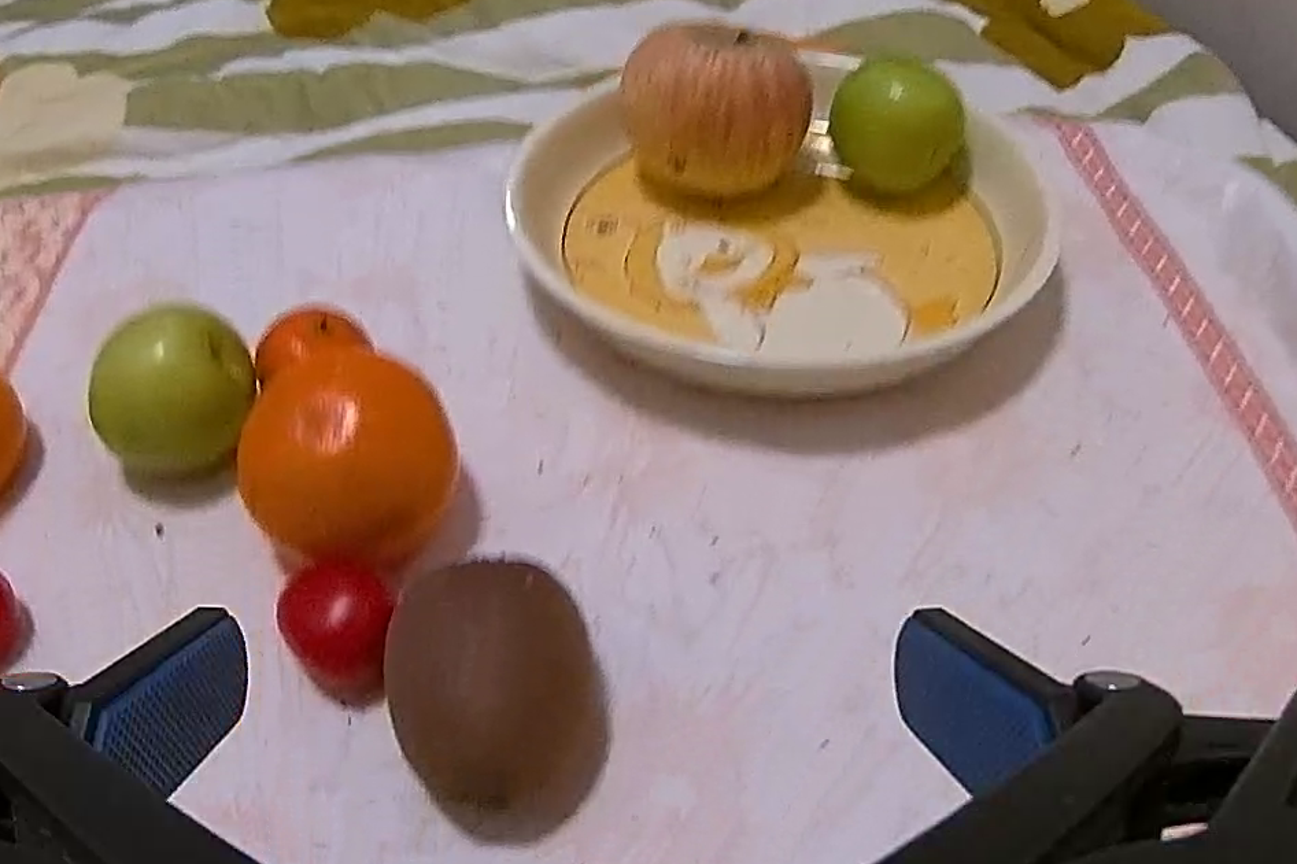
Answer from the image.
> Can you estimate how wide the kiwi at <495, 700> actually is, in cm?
Probably around 5.0 cm.
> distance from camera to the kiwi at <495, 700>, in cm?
About 21.8 cm from the camera.
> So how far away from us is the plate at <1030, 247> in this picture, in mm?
Approximately 325 mm.
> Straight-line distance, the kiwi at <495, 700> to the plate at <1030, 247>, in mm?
236 mm or so.
